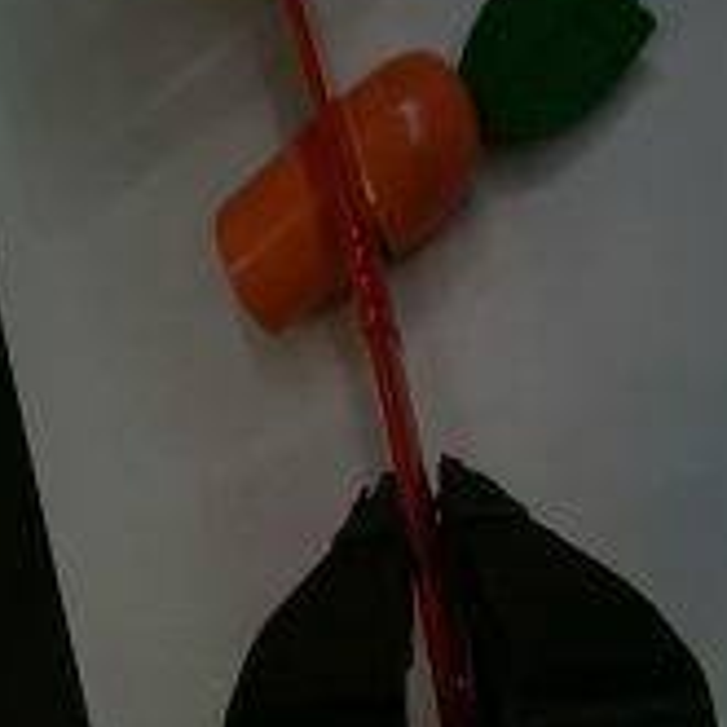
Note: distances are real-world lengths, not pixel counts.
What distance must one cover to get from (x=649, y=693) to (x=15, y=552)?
0.764 feet

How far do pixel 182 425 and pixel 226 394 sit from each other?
0.68 inches

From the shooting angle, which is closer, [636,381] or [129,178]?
[636,381]

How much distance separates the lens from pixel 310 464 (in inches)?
8.45

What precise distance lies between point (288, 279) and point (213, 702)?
0.10 metres

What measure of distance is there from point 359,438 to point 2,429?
5.31 inches

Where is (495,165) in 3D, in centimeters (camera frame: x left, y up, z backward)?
(-4.0, 4.5, -21.1)

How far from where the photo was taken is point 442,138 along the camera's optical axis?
7.24 inches

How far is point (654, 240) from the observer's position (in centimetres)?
19.3

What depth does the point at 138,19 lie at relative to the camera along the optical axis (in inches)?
10.38

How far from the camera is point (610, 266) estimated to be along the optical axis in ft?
0.64

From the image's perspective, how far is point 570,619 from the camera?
0.08m

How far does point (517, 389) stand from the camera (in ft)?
0.65

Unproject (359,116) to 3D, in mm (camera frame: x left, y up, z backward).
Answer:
(1, 49, -186)

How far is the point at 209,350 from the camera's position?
23.2 cm

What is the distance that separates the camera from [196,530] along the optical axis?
22.4 centimetres

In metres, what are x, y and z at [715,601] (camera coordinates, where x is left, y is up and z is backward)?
(-0.093, -0.047, -0.173)

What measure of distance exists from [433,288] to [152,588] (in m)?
0.12

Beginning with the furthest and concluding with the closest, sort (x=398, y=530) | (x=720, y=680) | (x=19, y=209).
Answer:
(x=19, y=209) → (x=720, y=680) → (x=398, y=530)

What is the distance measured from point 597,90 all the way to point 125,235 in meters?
0.16

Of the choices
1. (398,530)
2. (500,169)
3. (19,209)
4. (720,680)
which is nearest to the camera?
(398,530)

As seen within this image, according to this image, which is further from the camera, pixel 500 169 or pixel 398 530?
pixel 500 169

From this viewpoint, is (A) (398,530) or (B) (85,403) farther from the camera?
(B) (85,403)
